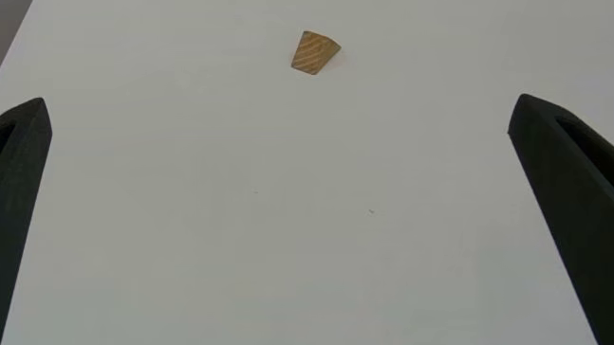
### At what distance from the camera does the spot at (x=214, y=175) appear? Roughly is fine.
44 cm

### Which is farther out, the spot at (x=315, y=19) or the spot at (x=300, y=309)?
the spot at (x=315, y=19)

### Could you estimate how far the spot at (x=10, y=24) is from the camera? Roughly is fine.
74 cm

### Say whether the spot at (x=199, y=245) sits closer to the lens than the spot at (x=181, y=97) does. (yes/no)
yes

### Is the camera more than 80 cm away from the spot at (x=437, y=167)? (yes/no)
no

